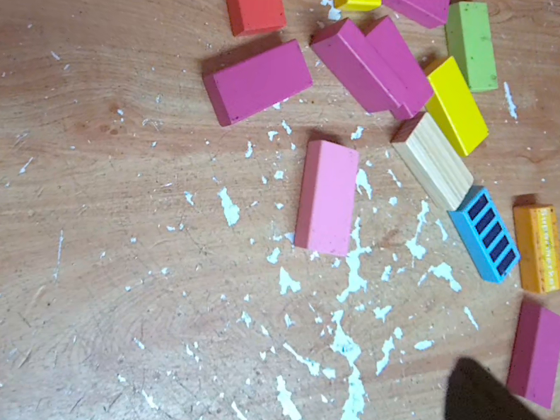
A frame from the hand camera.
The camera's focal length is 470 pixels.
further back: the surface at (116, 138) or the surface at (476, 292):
The surface at (476, 292)
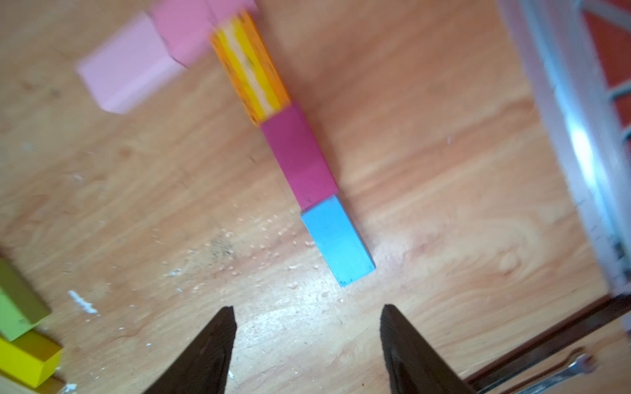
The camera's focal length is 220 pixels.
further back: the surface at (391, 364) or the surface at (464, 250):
The surface at (464, 250)
